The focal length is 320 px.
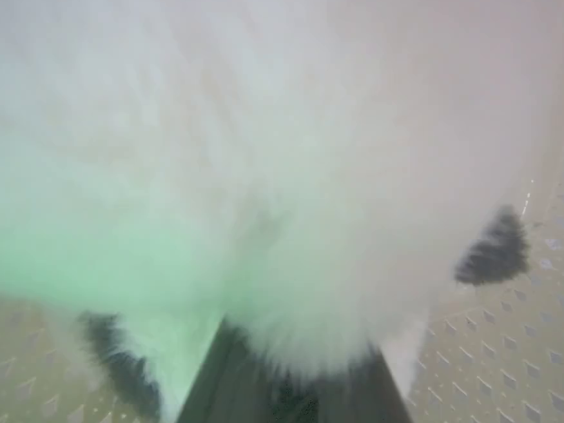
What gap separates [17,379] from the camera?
0.121m

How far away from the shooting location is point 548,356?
13.2 centimetres

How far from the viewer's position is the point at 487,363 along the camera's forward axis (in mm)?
143

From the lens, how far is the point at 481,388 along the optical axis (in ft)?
0.450

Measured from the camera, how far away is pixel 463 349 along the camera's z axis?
0.153m

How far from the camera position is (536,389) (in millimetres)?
127

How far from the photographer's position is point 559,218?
147mm

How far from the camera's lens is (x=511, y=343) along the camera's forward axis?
0.144 metres
